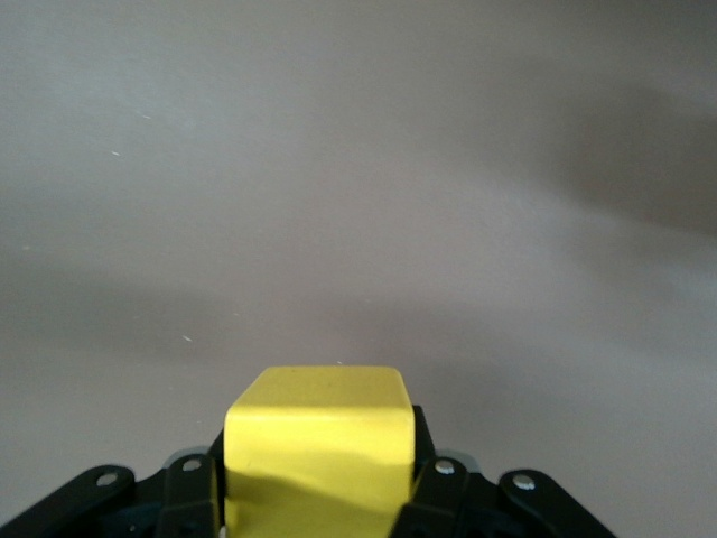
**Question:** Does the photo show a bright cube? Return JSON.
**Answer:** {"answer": true}

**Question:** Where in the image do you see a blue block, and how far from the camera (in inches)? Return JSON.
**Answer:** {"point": null, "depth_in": null}

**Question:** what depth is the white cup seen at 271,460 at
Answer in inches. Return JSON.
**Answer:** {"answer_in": null}

